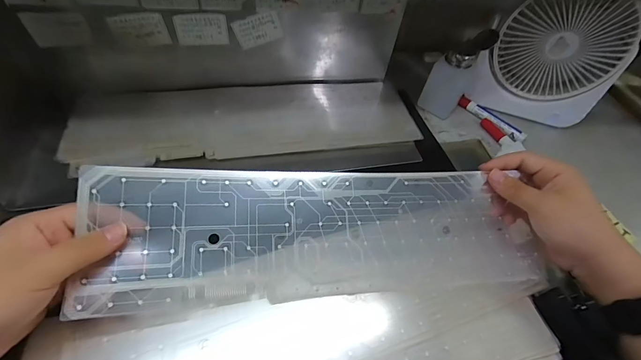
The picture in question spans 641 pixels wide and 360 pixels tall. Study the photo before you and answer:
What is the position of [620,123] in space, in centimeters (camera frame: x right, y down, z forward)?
(50.1, -9.4, 51.4)

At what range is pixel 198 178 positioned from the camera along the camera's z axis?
279mm

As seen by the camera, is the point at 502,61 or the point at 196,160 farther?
the point at 502,61

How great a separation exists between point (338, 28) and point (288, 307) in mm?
360

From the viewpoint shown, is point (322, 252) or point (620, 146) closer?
point (322, 252)

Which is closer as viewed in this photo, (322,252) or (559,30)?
(322,252)

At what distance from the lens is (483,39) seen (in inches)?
17.33

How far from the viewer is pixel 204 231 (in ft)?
0.89

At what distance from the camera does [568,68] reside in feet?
1.48

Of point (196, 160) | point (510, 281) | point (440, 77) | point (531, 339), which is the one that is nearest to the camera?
point (531, 339)

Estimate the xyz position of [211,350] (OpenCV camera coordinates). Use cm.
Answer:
(-8.5, 13.3, 25.4)

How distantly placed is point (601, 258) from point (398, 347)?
193mm

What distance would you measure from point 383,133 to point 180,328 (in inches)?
13.10

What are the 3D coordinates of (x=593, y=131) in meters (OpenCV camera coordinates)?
(0.442, -0.079, 0.501)

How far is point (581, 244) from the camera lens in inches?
10.86

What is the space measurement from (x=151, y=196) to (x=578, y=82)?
0.57 m

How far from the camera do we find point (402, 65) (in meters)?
0.59

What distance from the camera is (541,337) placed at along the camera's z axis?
283 millimetres

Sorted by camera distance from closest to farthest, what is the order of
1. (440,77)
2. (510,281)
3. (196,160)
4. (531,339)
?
(531,339) < (510,281) < (196,160) < (440,77)

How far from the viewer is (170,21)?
15.39 inches

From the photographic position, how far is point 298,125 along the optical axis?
0.44 meters

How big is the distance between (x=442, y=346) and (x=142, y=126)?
412 millimetres

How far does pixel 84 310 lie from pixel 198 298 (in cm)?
7.4
